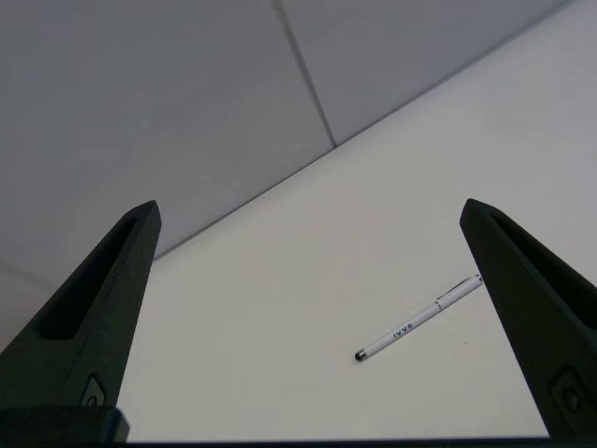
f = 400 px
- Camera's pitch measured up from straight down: 36 deg
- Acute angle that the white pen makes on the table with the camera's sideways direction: 29 deg
